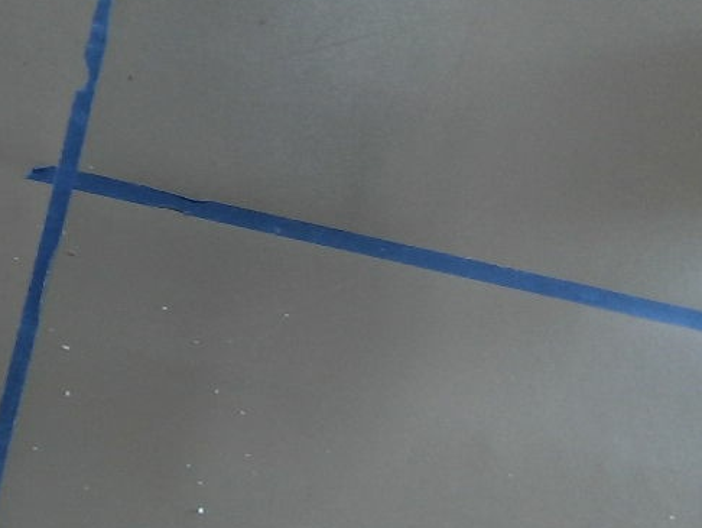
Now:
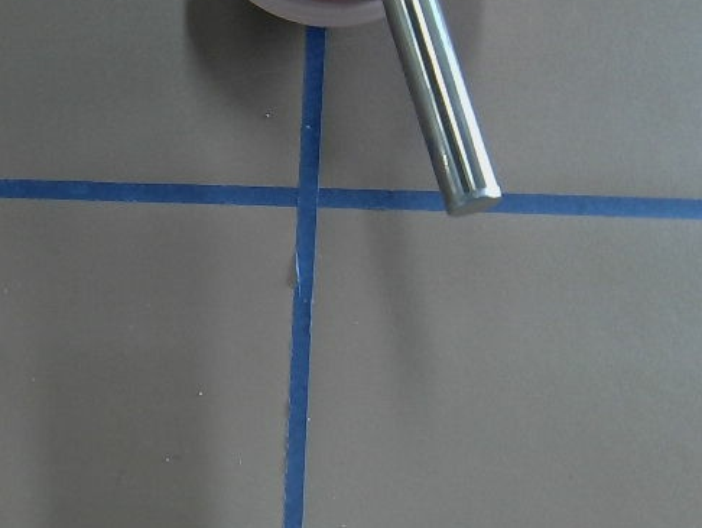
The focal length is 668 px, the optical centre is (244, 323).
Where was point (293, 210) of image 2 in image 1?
out of view
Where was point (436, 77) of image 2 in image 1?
out of view
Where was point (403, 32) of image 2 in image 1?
out of view
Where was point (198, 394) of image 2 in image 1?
[670, 517]
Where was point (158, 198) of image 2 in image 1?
[667, 319]
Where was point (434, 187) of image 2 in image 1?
out of view
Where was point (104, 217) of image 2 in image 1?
[611, 328]
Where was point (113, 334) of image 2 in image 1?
[598, 445]
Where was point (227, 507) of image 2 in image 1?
out of view
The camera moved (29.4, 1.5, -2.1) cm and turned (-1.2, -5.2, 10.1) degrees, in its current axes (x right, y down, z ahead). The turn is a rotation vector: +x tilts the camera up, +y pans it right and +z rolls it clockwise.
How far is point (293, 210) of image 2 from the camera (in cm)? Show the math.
Same point in image 1: out of view, so can't triangulate
Depth ≈ 34.6 cm
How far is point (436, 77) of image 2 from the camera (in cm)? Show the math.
Same point in image 1: out of view, so can't triangulate
Depth ≈ 23.6 cm
